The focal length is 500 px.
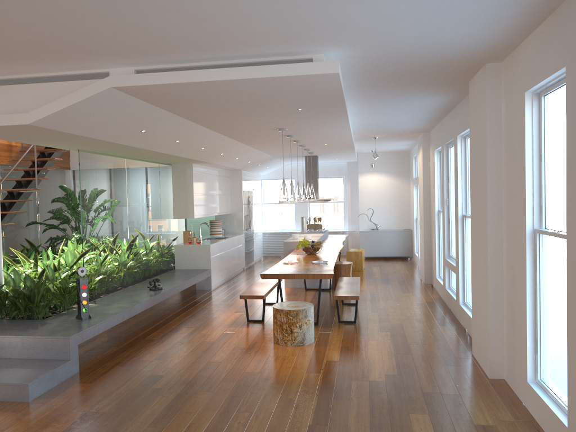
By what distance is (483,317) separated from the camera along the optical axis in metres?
4.50

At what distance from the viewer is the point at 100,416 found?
3764mm

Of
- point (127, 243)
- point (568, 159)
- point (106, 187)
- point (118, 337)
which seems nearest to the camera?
point (568, 159)

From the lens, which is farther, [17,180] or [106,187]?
[17,180]

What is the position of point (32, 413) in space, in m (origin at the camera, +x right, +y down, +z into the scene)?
(-1.97, 1.52, 3.86)

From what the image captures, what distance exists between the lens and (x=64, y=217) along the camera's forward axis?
8616mm

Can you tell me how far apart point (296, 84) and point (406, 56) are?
0.90m

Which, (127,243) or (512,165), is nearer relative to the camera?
(512,165)

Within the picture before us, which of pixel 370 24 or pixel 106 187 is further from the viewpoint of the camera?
pixel 106 187

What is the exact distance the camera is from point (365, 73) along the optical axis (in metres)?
4.46

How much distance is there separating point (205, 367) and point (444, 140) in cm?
471

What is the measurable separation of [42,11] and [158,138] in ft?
10.4

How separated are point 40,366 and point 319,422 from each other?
2619 mm

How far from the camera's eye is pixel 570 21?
2.80 m

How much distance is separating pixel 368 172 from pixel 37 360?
9.68 m

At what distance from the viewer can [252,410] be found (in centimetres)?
379

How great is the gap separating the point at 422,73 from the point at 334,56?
41.5 inches

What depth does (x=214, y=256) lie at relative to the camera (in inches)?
360

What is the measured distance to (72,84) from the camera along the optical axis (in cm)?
414

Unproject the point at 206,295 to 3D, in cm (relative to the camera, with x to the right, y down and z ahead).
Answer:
(-137, 134, 840)

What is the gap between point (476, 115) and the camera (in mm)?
4632

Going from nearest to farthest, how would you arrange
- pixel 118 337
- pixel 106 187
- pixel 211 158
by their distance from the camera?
pixel 118 337 → pixel 106 187 → pixel 211 158

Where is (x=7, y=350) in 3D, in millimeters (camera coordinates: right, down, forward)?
(-2671, 1278, 4751)
